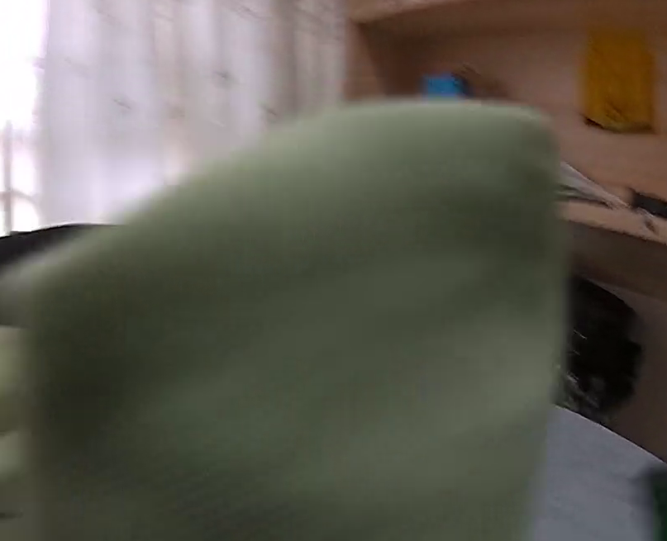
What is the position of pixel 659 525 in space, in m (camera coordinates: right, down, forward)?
(0.359, 0.238, 0.409)

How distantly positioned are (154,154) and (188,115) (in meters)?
0.152

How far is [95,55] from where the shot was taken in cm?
119.2

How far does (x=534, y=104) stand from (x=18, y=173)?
1.448 m

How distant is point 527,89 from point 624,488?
125.3 centimetres

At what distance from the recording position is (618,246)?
3.745 feet

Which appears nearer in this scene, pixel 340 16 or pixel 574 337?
pixel 574 337

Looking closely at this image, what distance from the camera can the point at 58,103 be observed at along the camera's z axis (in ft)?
3.781

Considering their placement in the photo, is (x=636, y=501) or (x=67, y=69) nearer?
(x=636, y=501)

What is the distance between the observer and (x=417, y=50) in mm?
1689

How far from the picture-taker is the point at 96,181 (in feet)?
4.080

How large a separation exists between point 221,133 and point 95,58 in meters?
0.422

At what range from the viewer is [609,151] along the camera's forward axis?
4.099 feet

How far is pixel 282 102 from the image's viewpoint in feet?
5.005

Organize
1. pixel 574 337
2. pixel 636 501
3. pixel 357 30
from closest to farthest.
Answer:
pixel 636 501 → pixel 574 337 → pixel 357 30

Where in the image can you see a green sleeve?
(293, 457)

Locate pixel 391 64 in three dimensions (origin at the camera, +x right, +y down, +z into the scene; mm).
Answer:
(224, -725, 1698)

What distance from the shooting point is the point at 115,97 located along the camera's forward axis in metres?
1.240
